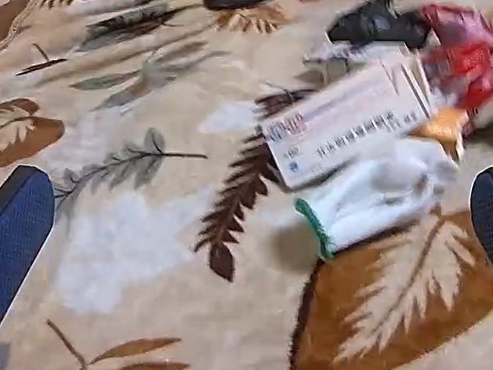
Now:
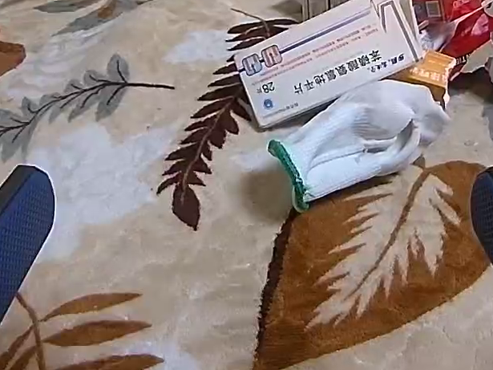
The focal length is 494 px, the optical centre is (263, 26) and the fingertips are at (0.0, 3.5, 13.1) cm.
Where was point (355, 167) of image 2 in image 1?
[374, 219]
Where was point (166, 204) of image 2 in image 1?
[202, 260]
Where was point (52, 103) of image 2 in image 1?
[93, 173]
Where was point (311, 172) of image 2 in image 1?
[334, 225]
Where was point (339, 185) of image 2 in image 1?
[360, 236]
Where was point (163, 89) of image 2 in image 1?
[197, 158]
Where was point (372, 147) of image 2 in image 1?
[389, 199]
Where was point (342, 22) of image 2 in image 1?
[359, 88]
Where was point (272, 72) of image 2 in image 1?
[297, 138]
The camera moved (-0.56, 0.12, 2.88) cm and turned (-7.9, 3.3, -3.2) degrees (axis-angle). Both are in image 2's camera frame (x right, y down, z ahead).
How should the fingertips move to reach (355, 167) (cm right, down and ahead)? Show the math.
In image 1: (374, 219)
Lens distortion: too large to triangulate
Depth ≈ 24.1 cm
Right of the camera ≈ 4.7 cm
Down from the camera ≈ 7.2 cm
Offset = (right, down, depth) - fingertips = (4.7, 7.2, 24.1) - (0.0, 3.5, 13.1) = (4.7, 3.7, 11.0) cm
Is that point where the fingertips would close? no
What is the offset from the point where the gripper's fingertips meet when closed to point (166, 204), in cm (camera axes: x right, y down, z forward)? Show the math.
In image 1: (202, 260)
Lens distortion: too large to triangulate
Depth ≈ 25.2 cm
Right of the camera ≈ -5.3 cm
Down from the camera ≈ 9.6 cm
Offset = (right, down, depth) - fingertips = (-5.3, 9.6, 25.2) - (0.0, 3.5, 13.1) = (-5.3, 6.1, 12.1) cm
Is that point where the fingertips would close? no
